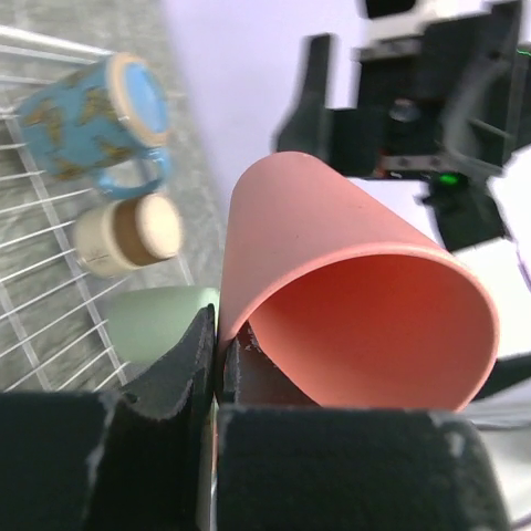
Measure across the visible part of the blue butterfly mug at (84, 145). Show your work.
Actual span ~ 13.3 cm
Endpoints: (40, 168), (166, 105)
Span in the image = sqrt((166 - 40)**2 + (168 - 105)**2) = 141 px
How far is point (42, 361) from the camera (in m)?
0.419
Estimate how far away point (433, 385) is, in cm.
14.3
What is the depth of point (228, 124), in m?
0.882
